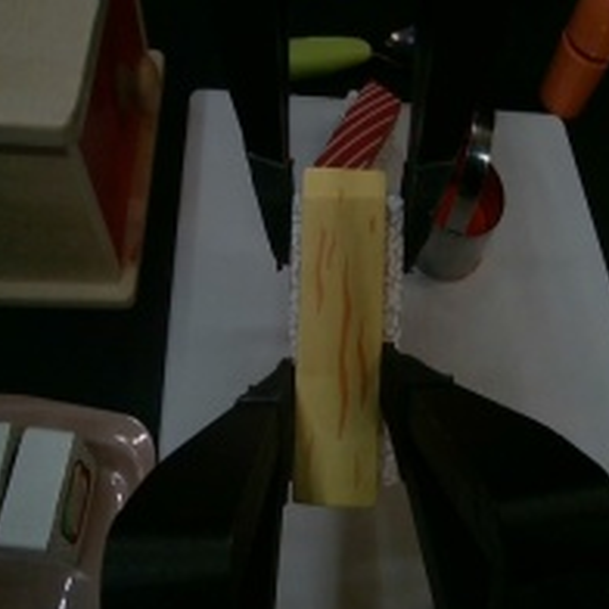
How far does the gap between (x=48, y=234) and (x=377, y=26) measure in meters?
0.277

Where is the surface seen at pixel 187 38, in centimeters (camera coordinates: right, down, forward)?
(-8.7, -14.9, 36.5)

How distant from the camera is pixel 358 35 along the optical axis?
386 millimetres

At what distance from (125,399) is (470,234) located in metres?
0.208

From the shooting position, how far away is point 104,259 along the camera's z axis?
10.41 inches

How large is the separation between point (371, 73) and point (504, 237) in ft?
0.459

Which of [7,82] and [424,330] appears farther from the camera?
[424,330]

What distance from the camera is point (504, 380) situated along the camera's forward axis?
0.284 m

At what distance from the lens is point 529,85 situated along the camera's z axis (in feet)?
1.248

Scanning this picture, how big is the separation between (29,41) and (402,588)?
0.253 metres

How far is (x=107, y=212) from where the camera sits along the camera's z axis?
0.831ft

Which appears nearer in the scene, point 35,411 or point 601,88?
point 35,411

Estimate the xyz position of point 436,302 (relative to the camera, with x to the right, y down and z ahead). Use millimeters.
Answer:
(82, -1, 299)

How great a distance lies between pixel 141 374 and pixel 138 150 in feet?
0.359

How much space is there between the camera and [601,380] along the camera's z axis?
0.289 metres

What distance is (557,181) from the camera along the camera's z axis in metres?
0.344

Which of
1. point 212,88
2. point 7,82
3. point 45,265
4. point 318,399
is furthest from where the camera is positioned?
point 212,88

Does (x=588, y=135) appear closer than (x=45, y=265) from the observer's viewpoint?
No

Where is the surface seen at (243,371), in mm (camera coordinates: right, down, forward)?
(-33, 28, 274)

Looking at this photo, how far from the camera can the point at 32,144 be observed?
0.649 ft

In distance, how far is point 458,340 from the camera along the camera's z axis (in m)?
0.292

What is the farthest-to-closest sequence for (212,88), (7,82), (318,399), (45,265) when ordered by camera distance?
(212,88), (45,265), (7,82), (318,399)

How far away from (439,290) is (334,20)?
0.198 m
